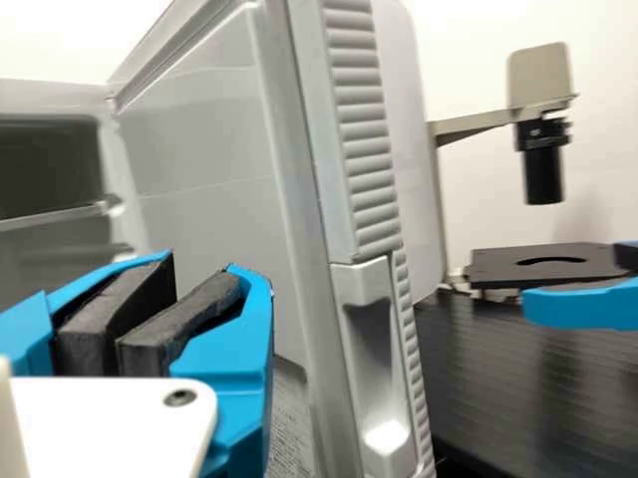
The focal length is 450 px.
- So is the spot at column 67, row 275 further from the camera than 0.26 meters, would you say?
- yes
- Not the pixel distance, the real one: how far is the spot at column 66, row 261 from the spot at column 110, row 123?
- Approximately 0.116 meters.
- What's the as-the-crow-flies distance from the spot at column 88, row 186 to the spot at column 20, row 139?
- The distance is about 0.057 meters.
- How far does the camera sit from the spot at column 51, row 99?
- The depth is 0.333 meters.
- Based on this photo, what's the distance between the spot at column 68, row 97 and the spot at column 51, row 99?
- It comes to 0.013 meters.
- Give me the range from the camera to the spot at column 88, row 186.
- The spot at column 88, row 186 sits about 0.363 meters away.
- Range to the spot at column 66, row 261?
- Around 0.350 meters.
